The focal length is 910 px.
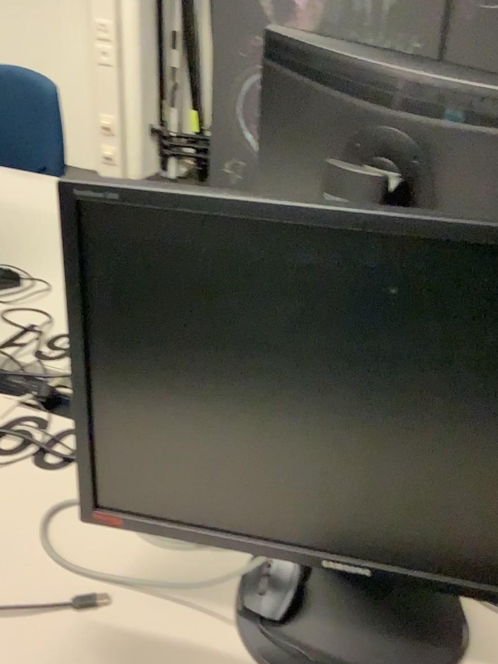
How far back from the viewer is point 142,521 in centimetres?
106

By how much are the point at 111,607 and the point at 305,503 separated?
0.27 meters

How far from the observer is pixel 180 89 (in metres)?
4.35

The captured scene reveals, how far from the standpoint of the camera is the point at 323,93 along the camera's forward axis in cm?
137

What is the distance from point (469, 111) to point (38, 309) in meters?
0.79

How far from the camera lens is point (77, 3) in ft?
13.8

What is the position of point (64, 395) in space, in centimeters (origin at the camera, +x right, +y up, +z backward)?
(-28, -10, -138)

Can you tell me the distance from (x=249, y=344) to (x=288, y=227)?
0.12 m

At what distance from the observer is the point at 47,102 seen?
7.54ft

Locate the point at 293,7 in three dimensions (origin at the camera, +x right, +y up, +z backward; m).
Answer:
(0.19, 1.37, -3.85)

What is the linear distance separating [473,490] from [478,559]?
0.07 metres

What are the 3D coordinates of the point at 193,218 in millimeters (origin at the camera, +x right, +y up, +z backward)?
(-47, 96, -779)

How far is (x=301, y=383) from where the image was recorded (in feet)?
2.68

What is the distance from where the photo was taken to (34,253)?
1.79m

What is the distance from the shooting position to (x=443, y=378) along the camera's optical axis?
2.54 ft

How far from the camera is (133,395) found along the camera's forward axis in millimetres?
871
